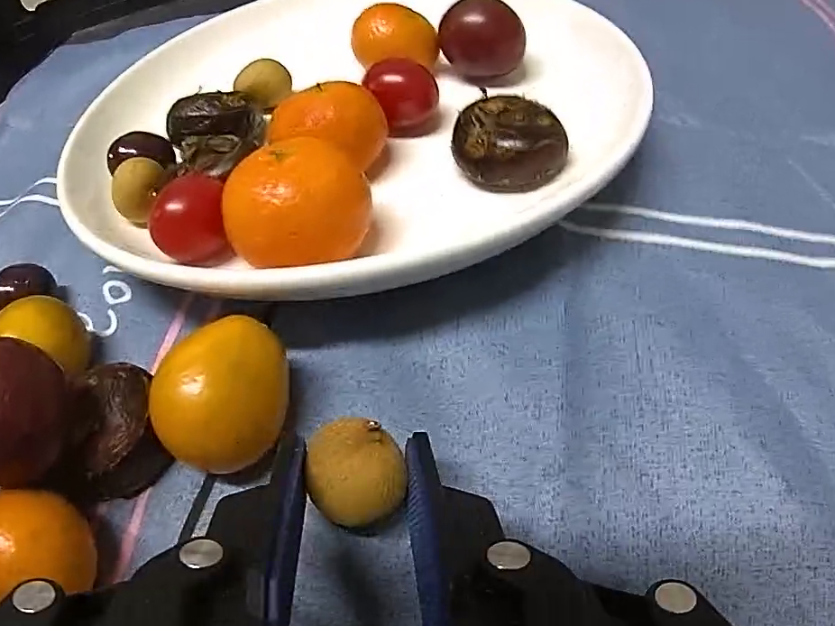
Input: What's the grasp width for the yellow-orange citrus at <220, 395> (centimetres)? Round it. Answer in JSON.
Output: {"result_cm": 4}
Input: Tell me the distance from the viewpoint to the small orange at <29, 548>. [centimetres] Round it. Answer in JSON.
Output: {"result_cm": 11}
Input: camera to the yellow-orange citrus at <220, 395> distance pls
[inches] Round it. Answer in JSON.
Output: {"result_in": 5}
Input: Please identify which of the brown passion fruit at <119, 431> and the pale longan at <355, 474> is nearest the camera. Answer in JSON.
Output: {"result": "pale longan"}
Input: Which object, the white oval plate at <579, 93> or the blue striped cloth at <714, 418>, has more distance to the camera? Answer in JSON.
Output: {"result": "white oval plate"}
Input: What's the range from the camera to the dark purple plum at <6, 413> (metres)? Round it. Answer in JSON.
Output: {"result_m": 0.11}
